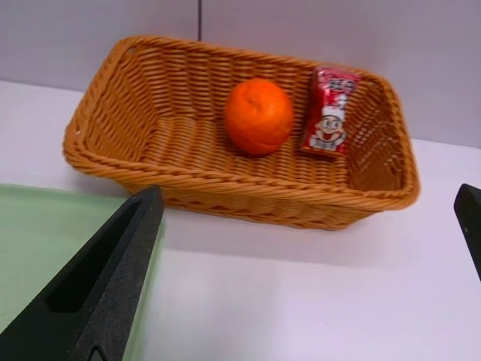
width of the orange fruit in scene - 7.0cm.
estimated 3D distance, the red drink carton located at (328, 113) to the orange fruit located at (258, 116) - 7.2cm.
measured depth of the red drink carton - 38.2cm.
